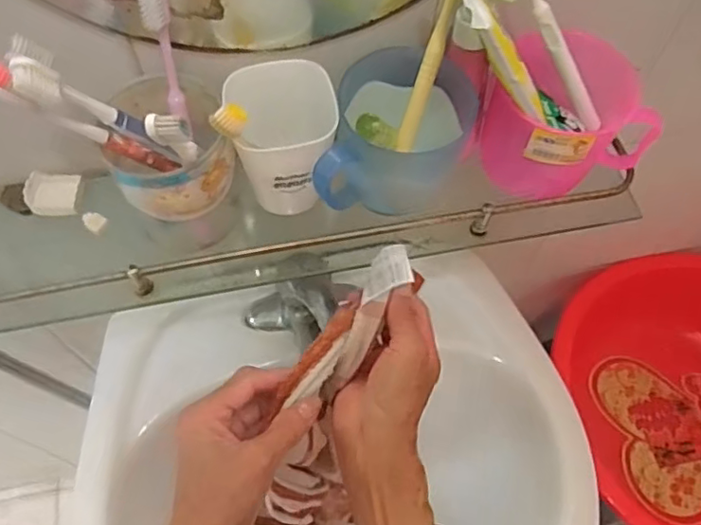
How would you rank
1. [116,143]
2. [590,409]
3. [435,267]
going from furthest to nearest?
[590,409] > [435,267] > [116,143]

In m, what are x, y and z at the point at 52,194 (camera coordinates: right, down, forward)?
(-0.230, -0.052, 0.445)

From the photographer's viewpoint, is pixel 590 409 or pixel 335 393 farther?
pixel 590 409

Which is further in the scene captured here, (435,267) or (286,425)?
(435,267)

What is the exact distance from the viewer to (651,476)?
82.8 centimetres

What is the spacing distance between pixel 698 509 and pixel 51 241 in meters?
0.850

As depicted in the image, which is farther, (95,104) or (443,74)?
(443,74)

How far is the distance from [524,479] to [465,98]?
0.384 m

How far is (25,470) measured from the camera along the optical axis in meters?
1.174

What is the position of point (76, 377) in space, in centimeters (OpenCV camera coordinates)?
(-34.0, 14.2, 72.7)

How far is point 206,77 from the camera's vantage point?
1.227 feet

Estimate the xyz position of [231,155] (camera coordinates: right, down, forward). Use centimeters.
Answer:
(-7.7, -6.9, 37.8)

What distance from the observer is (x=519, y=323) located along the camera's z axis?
2.120ft

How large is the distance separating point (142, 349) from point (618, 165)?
0.470m

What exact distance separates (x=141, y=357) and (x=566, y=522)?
43.6cm

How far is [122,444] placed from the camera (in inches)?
22.73

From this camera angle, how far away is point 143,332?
0.606 metres

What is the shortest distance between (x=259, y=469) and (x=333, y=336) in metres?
0.097

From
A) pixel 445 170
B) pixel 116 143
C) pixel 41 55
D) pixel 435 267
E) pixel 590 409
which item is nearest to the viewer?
pixel 41 55

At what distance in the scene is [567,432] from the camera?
590 millimetres

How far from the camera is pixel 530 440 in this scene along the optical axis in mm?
597

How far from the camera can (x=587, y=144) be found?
1.250ft

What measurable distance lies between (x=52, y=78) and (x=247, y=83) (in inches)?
4.87
